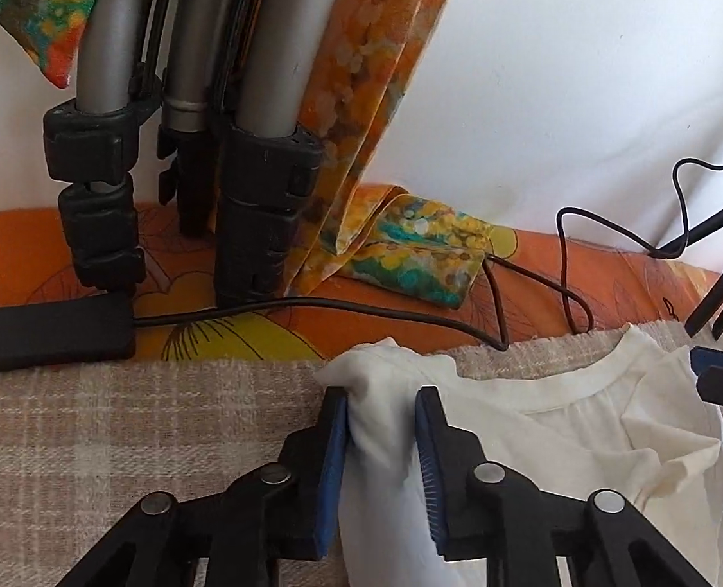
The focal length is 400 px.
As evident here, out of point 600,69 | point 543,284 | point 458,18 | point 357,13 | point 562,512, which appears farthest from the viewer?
point 543,284

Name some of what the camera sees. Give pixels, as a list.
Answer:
- orange cushion (5, 256)

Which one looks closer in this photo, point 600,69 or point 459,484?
point 459,484

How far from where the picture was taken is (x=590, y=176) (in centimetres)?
21.6

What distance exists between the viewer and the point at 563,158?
19.8cm

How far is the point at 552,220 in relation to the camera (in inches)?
9.63

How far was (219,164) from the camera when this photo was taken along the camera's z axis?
0.324ft

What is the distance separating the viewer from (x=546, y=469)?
132 millimetres

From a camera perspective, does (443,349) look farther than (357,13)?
Yes

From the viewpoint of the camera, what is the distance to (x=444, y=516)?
6.7cm

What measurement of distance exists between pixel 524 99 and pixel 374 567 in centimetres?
20.0

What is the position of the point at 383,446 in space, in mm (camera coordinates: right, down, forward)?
(6, 44, 108)

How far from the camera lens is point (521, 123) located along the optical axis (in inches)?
6.86

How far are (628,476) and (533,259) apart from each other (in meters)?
0.141

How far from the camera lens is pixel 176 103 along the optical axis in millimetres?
86

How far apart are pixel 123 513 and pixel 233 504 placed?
0.052m

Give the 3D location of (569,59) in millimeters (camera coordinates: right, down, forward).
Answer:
(97, -112, 144)

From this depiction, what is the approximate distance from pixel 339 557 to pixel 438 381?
0.242 ft
